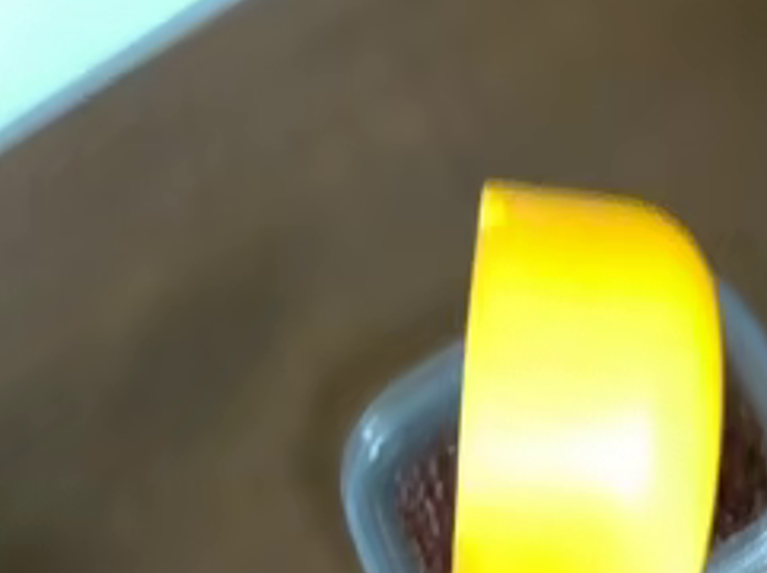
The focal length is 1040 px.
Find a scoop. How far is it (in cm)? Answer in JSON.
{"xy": [593, 348], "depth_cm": 10.9}
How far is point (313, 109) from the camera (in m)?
0.52
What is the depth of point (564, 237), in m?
0.12
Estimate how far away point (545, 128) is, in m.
0.48
